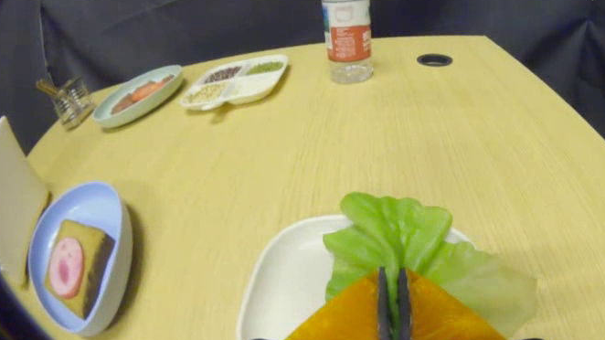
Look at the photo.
Input: So how far away from us is the spot at 411,90 in this picture?
A. 13.8 in
B. 9.4 in
Output: A.
Input: the spot at 342,189 or the spot at 200,195 nearer to camera
A. the spot at 342,189
B. the spot at 200,195
Output: A.
Input: I'm wondering how far the spot at 504,10 is from the spot at 200,195.
A. 16.6 in
B. 32.2 in
Output: B.
Input: what is distance of the spot at 244,81 to the camera
A. 27.1 in
B. 17.8 in
Output: B.
Input: Depth of the spot at 277,26 from the viewer?
A. 45.5 in
B. 26.6 in
Output: B.
Input: The spot at 330,54 from the spot at 411,90, distance?
A. 9.5 in
B. 5.1 in
C. 2.7 in
D. 1.5 in
Output: B.
